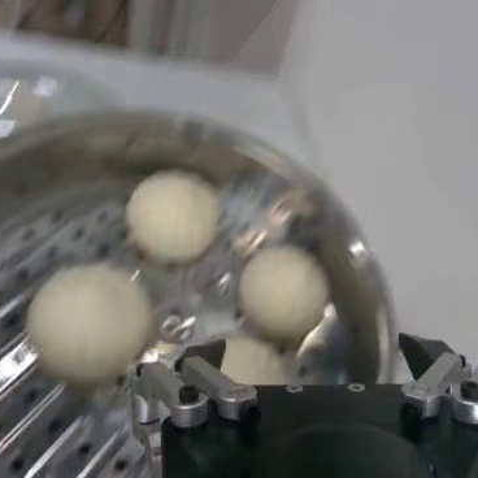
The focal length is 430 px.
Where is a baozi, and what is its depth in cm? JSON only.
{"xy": [88, 321], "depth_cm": 25.6}
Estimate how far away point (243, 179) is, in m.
0.378
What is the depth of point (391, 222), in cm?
60.0
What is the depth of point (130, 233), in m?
0.340
